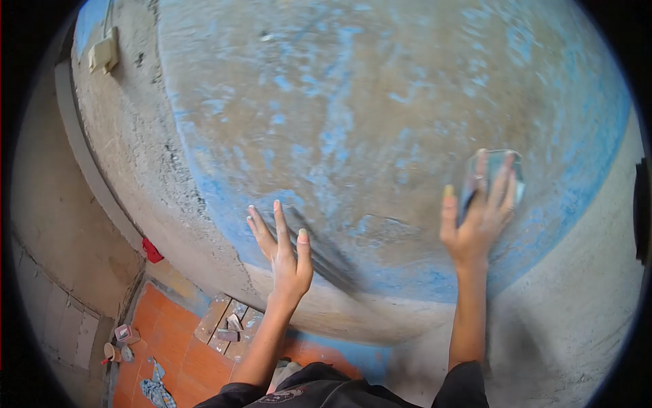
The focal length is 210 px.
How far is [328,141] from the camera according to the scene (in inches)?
9.61

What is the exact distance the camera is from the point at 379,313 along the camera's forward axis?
64.5 centimetres

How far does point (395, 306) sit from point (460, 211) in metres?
0.46

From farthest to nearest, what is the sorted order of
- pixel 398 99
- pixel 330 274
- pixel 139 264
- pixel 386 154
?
1. pixel 139 264
2. pixel 330 274
3. pixel 386 154
4. pixel 398 99

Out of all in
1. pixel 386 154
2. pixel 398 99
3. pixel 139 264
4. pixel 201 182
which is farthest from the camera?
pixel 139 264

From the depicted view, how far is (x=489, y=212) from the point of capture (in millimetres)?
215

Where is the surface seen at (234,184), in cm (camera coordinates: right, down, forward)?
(-17.0, -4.9, 34.0)

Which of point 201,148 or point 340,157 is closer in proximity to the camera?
point 340,157

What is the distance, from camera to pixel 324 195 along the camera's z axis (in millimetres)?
312

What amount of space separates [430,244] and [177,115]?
490mm

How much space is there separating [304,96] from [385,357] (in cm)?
147.9

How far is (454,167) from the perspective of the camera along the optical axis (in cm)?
22.0

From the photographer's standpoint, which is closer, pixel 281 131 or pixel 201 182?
pixel 281 131

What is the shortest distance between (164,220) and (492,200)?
84.6 centimetres

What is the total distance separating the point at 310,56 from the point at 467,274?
0.35 metres

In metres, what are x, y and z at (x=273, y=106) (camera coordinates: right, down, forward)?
(-0.068, -0.125, 0.220)

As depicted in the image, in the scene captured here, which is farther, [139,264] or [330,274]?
[139,264]

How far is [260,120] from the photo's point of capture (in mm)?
237

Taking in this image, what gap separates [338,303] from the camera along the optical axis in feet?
2.11

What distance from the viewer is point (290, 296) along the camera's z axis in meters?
0.32

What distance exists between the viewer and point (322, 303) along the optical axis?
686 mm

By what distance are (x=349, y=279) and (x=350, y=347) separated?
99.6 cm

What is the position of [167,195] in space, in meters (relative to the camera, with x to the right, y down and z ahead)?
(-0.431, -0.042, 0.427)
